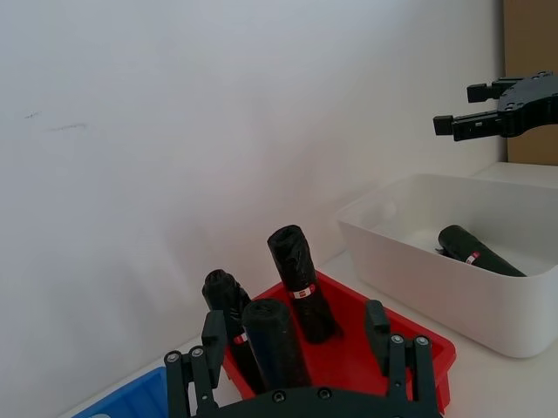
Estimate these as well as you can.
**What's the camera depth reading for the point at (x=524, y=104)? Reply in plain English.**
0.288 m, roughly.

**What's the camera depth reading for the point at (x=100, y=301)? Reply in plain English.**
0.454 m, roughly.

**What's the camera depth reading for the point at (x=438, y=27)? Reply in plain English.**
0.664 m, roughly.

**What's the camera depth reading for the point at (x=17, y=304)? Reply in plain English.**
0.409 m, roughly.

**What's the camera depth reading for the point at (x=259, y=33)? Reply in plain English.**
0.502 m, roughly.

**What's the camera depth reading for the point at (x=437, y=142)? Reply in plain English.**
0.716 m, roughly.

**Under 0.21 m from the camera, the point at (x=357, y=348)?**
no

